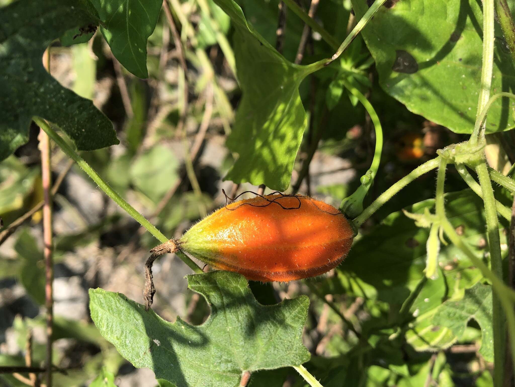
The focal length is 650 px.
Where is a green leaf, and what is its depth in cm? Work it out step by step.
Location: (410, 254)
Opposite edges: (325, 290), (502, 222)
Span in pixels = sqrt((502 - 325)^2 + (290 - 222)^2) = 190 px
Actual span: about 7.2 cm
Depth = focal length * actual span / span in pixels = 650 * 7.2 / 190 = 24.6 cm
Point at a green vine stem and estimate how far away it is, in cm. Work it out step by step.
Location: (109, 190)
Opposite edges: (33, 119), (203, 272)
Span in pixels = sqrt((203 - 33)^2 + (272 - 119)^2) = 229 px
Actual span: about 7.2 cm
Depth = focal length * actual span / span in pixels = 650 * 7.2 / 229 = 20.4 cm
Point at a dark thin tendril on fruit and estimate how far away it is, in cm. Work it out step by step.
Location: (264, 197)
Opposite edges: (226, 199), (299, 200)
Span in pixels = sqrt((299 - 226)^2 + (200 - 199)^2) = 73 px
Actual span: about 2.3 cm
Depth = focal length * actual span / span in pixels = 650 * 2.3 / 73 = 20.5 cm
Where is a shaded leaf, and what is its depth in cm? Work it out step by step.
Location: (469, 312)
Opposite edges: (460, 299), (492, 360)
Span in pixels = sqrt((492 - 460)^2 + (360 - 299)^2) = 69 px
Actual span: about 2.4 cm
Depth = focal length * actual span / span in pixels = 650 * 2.4 / 69 = 22.6 cm
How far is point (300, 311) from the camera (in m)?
0.20
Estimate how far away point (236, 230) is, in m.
0.19
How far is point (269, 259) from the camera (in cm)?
19.1
